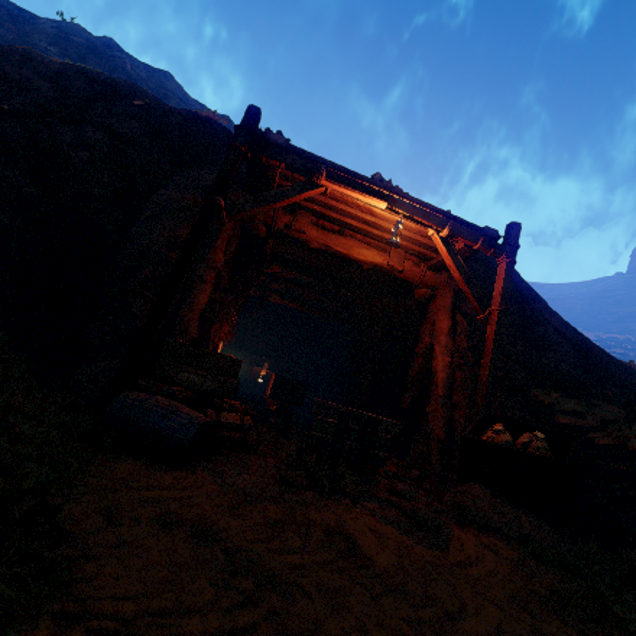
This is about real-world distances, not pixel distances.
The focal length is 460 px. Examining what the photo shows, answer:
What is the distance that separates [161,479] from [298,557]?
170 centimetres

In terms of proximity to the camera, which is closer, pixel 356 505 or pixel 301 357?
pixel 356 505

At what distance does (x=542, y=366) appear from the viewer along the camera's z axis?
33.8 ft

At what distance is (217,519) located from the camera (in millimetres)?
3907

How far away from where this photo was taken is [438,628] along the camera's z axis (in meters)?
2.83

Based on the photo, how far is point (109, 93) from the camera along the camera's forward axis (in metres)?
12.9

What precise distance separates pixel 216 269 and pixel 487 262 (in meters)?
7.62

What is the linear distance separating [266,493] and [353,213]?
591 cm

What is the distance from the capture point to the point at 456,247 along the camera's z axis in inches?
349

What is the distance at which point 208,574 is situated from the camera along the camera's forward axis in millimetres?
2917

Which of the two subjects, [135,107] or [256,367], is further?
[256,367]

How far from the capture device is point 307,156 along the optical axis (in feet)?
25.4

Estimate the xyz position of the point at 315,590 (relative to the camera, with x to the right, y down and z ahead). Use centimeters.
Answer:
(-1, 189, 303)

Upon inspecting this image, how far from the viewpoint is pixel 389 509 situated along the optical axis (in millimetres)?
5247

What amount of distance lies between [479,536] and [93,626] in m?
4.53

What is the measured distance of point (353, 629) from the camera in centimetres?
256

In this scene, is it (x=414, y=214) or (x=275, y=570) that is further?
(x=414, y=214)

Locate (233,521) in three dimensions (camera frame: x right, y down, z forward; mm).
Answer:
(-726, 1789, 3994)

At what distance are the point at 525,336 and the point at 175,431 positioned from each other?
8.84m

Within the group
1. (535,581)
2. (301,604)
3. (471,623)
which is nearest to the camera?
(301,604)

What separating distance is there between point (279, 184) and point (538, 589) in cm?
761

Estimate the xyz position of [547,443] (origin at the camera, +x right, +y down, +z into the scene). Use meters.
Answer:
(3.43, 1.86, 6.38)

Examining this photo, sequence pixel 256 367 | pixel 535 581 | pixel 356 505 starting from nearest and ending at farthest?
pixel 535 581
pixel 356 505
pixel 256 367
